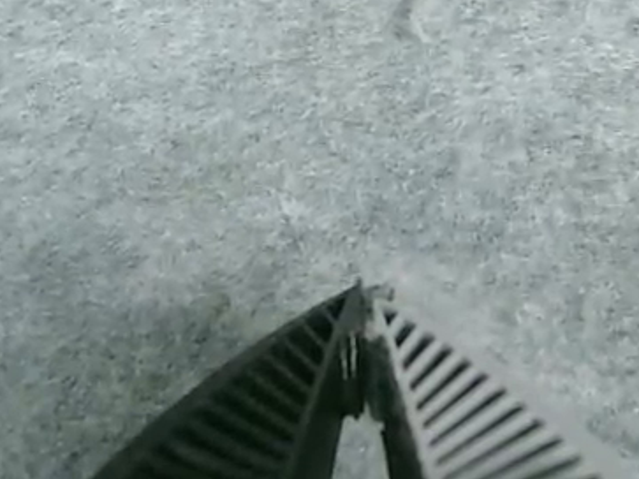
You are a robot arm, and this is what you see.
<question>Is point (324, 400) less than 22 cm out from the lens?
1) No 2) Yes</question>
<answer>2)</answer>
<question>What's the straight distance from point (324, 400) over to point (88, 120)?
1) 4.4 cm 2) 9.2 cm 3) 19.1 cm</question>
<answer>3)</answer>
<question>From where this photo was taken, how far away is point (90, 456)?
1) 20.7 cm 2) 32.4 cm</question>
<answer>1)</answer>
